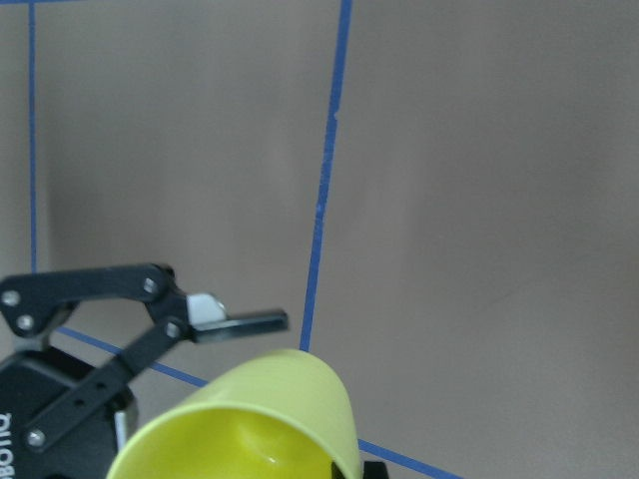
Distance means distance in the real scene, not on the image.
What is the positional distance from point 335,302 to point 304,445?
0.732ft

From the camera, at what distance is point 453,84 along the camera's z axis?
348mm

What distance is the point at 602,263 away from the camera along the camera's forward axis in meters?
0.32

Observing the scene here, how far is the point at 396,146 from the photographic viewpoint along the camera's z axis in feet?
1.22

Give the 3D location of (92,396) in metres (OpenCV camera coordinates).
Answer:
(-0.092, 0.065, 0.187)

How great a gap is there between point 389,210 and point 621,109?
174mm

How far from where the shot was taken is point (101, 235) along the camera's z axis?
0.54 metres

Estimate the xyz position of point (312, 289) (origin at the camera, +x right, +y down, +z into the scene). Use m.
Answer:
(-0.007, 0.048, 0.426)

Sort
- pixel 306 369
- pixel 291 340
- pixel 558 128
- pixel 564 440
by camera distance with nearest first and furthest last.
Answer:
pixel 306 369 < pixel 558 128 < pixel 564 440 < pixel 291 340

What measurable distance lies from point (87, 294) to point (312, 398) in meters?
0.11

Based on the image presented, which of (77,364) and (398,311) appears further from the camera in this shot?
(398,311)

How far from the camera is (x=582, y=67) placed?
1.023ft

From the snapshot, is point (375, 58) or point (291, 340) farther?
point (291, 340)

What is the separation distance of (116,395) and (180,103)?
34.0 centimetres

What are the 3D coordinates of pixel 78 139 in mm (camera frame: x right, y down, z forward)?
(-279, -114, 531)

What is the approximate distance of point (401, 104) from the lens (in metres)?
0.37

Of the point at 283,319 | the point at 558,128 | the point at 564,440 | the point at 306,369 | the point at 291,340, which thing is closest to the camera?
the point at 306,369

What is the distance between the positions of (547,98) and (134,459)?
329 millimetres

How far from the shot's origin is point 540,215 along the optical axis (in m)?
0.34

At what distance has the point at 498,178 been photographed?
34.4 centimetres

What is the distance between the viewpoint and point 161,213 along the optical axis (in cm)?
49.2

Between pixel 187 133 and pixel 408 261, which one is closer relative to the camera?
pixel 408 261

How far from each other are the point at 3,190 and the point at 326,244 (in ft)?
1.54
